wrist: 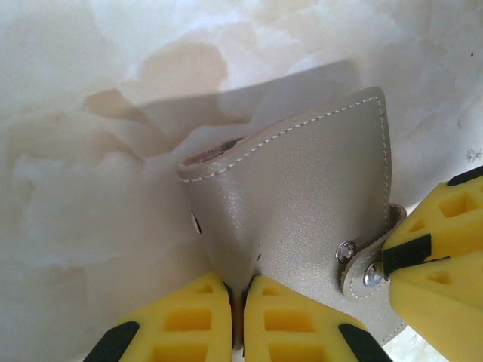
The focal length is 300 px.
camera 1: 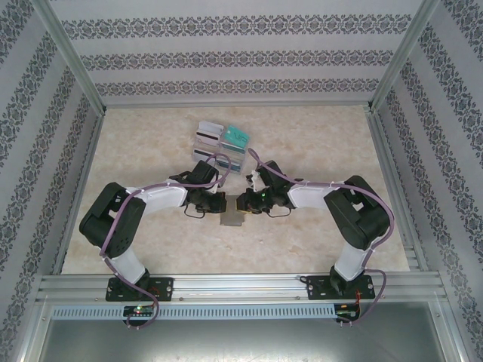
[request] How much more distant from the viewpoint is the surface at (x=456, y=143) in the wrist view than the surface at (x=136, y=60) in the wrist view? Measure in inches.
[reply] 2.8
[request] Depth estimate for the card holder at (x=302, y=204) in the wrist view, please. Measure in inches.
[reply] 3.5
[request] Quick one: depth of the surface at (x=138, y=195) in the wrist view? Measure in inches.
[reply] 3.3
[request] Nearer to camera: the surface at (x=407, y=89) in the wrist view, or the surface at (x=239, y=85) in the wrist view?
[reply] surface at (x=239, y=85) in the wrist view
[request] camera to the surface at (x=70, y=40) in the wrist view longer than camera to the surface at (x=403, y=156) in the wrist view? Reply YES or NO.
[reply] NO.
